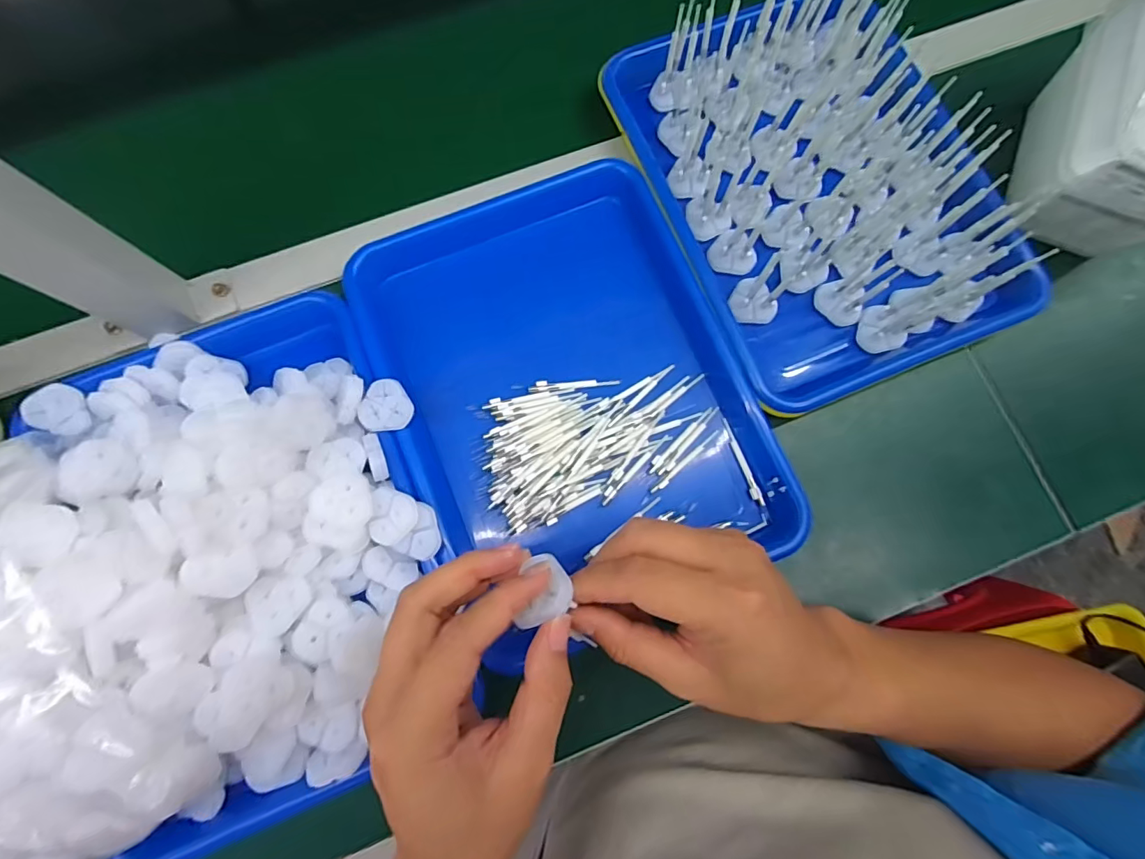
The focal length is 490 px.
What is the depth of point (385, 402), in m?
0.343
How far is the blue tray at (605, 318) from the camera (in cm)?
37.8
